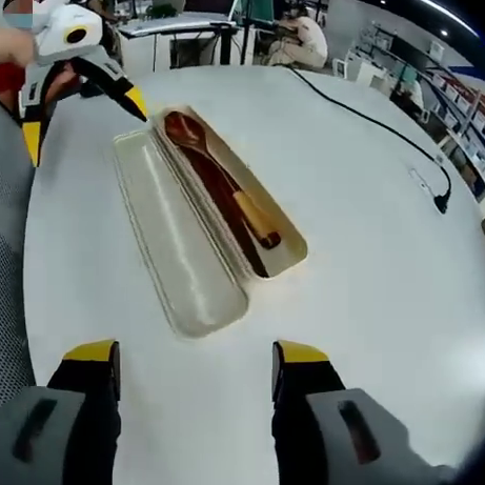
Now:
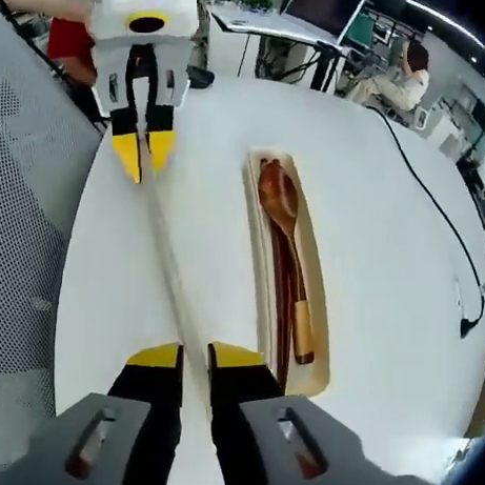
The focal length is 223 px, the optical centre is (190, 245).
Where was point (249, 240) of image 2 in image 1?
[173, 172]
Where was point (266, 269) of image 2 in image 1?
[195, 184]
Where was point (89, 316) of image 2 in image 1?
[52, 286]
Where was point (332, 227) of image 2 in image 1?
[248, 142]
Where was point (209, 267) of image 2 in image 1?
[145, 203]
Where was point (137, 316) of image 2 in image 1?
[93, 265]
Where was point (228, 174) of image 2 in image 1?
[142, 139]
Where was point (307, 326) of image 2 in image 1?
[255, 211]
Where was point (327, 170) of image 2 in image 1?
[230, 109]
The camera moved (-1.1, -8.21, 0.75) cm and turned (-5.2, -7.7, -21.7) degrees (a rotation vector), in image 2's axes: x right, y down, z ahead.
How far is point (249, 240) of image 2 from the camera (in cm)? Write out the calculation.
Match in image 1: (173, 172)
Lens distortion: small
Corrected for the turn = (173, 172) rotated by (5.2, 7.7, 21.7) degrees = (236, 153)
Disparity in y = 153 − 240 = -87 px
Pixels from centre = 153 − 245 = -92 px
Depth = (focal length × move down − pixels from centre × move ahead) / disparity = (223 × (-8.21) − (-92) × 0.75) / (-87) = (-1830.83 − (-69)) / (-87) = -1761.83 / (-87) = 20.3 cm
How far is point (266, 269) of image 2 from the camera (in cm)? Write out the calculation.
Match in image 1: (195, 184)
Lens distortion: small
Corrected for the turn = (195, 184) rotated by (5.2, 7.7, 21.7) degrees = (253, 173)
Disparity in y = 173 − 269 = -96 px
Pixels from centre = 173 − 245 = -72 px
Depth = (focal length × move down − pixels from centre × move ahead) / disparity = (223 × (-8.21) − (-72) × 0.75) / (-96) = (-1830.83 − (-54)) / (-96) = -1776.83 / (-96) = 18.5 cm
